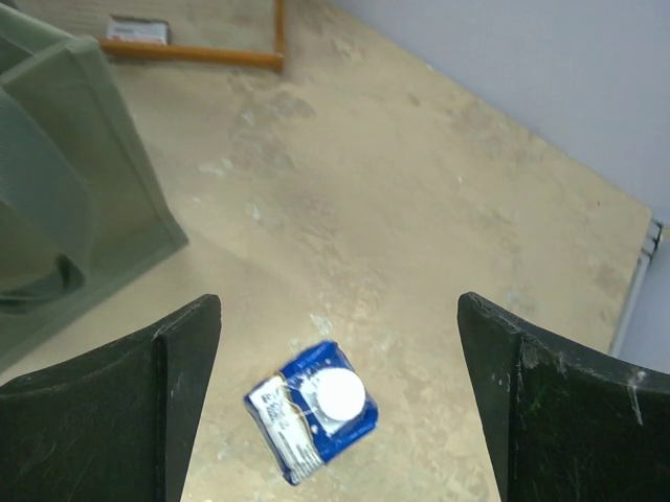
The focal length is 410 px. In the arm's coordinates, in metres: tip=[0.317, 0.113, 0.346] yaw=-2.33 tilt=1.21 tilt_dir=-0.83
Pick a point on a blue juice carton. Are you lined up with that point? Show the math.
Blue juice carton: pixel (312, 410)
Going straight down, the gripper lands at: (286, 359)
Offset right in the image ≈ 0.002 m
Offset up in the image ≈ -0.043 m
Image right, in the arm's axes = (cos(yaw), sin(yaw)) = (cos(-2.33), sin(-2.33)) = (-0.688, -0.725)
Image up, in the arm's axes = (-sin(yaw), cos(yaw)) = (0.725, -0.688)
Move = offset right · image right + offset up · image up = 0.002 · (-0.688, -0.725) + (-0.043) · (0.725, -0.688) = (-0.033, 0.028) m
Target = tip + move = (0.317, 0.113) + (-0.033, 0.028) = (0.284, 0.141) m
Distance to move = √((-0.033)² + 0.028²) = 0.043 m
Lined up (within 0.02 m)? 0.043 ≥ 0.02, so no
